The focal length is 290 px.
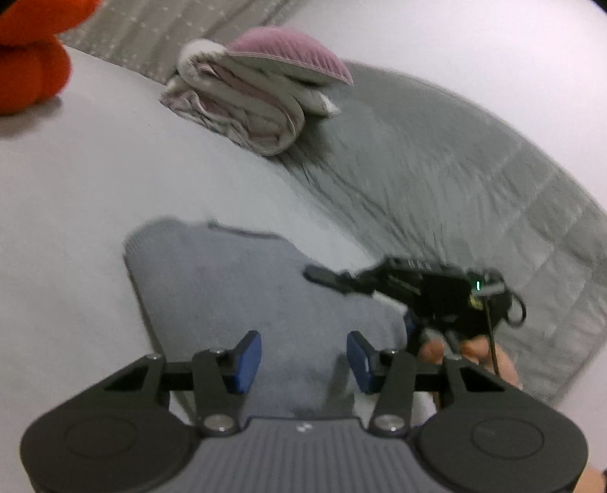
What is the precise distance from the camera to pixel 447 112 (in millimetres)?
781

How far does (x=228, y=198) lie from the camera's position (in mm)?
509

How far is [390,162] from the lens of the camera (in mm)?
816

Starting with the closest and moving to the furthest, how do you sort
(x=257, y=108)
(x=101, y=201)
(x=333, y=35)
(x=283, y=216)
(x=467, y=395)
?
(x=467, y=395) → (x=101, y=201) → (x=283, y=216) → (x=257, y=108) → (x=333, y=35)

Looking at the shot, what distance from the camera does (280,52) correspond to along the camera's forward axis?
698 mm

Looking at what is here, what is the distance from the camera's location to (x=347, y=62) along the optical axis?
3.702 ft

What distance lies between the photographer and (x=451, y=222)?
665 mm

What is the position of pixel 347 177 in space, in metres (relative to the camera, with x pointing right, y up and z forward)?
(0.135, 0.211, 0.866)

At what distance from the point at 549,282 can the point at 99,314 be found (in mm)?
787

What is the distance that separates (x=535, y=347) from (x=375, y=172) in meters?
0.64

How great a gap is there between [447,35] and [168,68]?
5.536 ft

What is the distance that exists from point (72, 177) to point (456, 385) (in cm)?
37.8

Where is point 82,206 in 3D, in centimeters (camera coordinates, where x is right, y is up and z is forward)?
(-22.5, 4.5, 23.1)

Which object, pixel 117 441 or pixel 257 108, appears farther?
pixel 257 108

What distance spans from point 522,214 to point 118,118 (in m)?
0.95

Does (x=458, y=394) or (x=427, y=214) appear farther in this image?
(x=427, y=214)

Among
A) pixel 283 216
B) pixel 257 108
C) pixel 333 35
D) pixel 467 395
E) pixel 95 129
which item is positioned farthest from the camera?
pixel 333 35

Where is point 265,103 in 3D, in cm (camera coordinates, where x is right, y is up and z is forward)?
(-12.5, 47.5, 87.3)

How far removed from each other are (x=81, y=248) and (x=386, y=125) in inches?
36.06

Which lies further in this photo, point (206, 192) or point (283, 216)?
point (283, 216)

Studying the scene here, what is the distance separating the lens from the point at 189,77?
70.4cm

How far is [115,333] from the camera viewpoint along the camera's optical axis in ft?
0.53

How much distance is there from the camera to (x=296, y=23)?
5.228 ft
